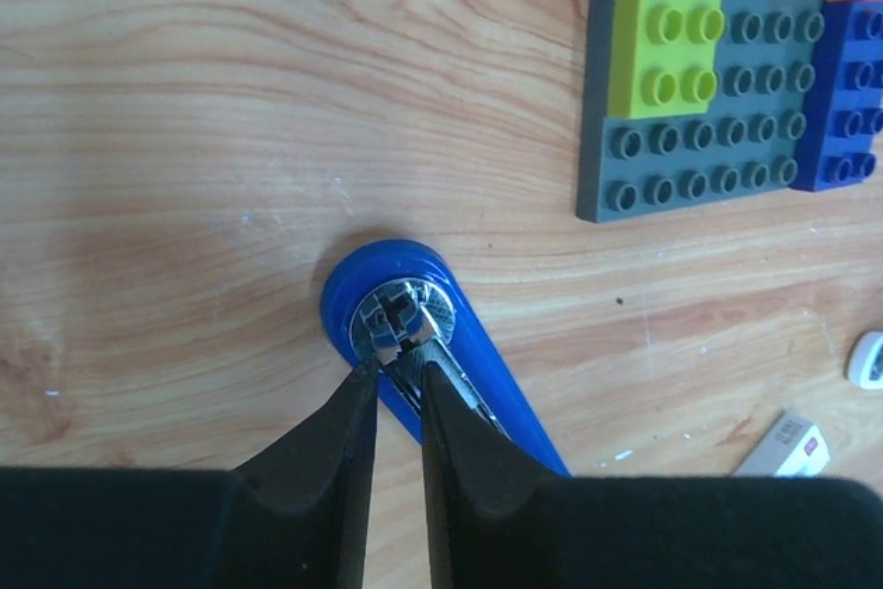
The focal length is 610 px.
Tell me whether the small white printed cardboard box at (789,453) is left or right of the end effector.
Right
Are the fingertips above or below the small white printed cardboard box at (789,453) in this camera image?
Above
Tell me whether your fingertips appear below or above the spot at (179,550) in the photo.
Above
